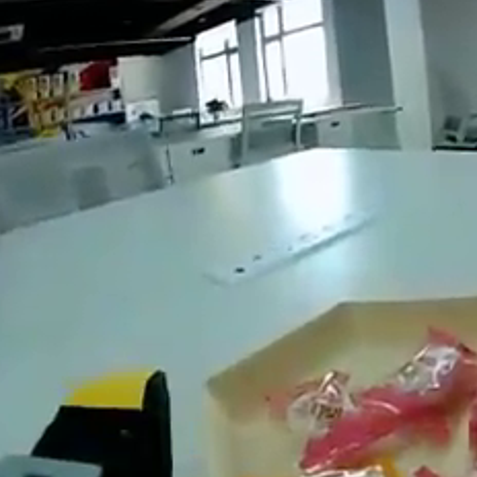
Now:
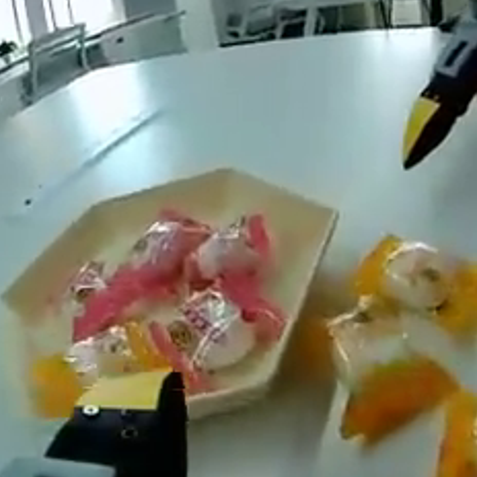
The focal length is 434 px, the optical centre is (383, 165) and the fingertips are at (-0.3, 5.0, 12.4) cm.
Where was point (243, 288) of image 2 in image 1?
out of view
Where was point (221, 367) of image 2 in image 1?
out of view
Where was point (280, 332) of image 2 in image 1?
out of view
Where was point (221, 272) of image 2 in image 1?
out of view
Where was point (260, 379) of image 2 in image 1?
out of view
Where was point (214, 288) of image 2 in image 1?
out of view
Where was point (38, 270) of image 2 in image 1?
[259, 363]
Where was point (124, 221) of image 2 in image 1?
[371, 327]
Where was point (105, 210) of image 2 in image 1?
[353, 312]
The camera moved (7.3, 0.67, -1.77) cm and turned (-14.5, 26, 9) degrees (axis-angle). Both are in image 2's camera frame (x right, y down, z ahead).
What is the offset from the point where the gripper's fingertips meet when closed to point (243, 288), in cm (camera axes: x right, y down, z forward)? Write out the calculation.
In image 1: out of view, so can't triangulate
Estimated depth ≈ 19.8 cm
Right of the camera ≈ -6.8 cm
Down from the camera ≈ 6.0 cm
Offset = (right, down, depth) - fingertips = (-6.8, 6.0, 19.8) - (-0.3, 5.0, 12.4) = (-6.5, 1.0, 7.4) cm
Would closing now pinch that exact spot? no
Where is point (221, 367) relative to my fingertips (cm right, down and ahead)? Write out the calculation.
In image 1: out of view, so can't triangulate
Estimated depth ≈ 16.2 cm
Right of the camera ≈ -6.9 cm
Down from the camera ≈ 8.6 cm
Offset = (right, down, depth) - fingertips = (-6.9, 8.6, 16.2) - (-0.3, 5.0, 12.4) = (-6.6, 3.6, 3.8) cm
Would closing now pinch that exact spot? no
